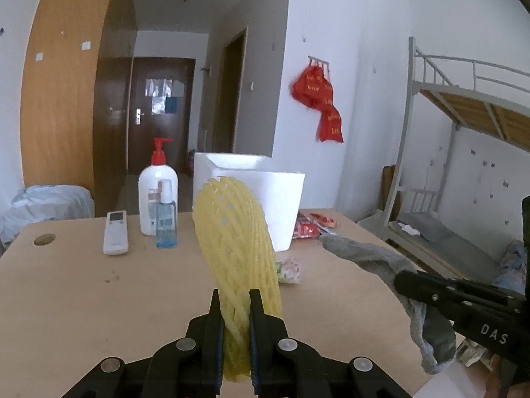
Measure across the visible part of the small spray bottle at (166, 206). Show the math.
Physical span ≈ 13.1 cm
Edges: (166, 179), (166, 248)
Span in the image = 248 - 179 = 69 px
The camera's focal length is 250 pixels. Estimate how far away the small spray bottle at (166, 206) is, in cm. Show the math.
Depth = focal length · physical span / span in the image = 250 · 13.1 / 69 = 47.5 cm
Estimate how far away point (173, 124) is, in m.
3.682
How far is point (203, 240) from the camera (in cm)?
11.7
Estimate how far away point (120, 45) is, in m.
1.757
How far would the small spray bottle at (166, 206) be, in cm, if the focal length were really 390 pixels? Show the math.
Depth = focal length · physical span / span in the image = 390 · 13.1 / 69 = 74.0 cm
